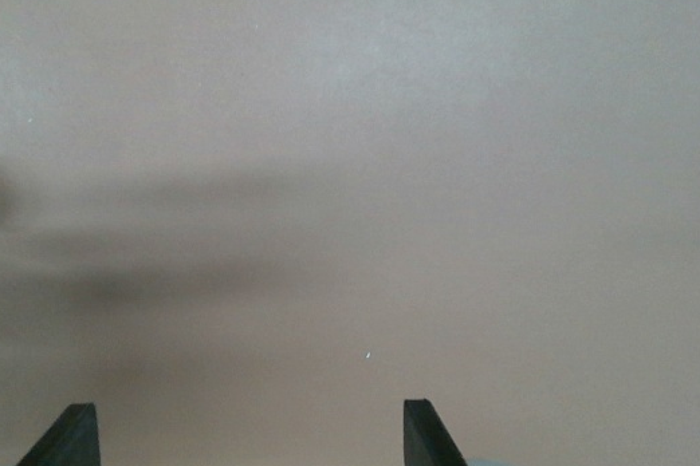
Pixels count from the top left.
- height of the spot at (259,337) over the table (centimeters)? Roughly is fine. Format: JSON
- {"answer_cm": 0}
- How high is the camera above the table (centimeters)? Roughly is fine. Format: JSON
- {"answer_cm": 53}
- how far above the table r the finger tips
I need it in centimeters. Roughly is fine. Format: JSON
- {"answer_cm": 39}
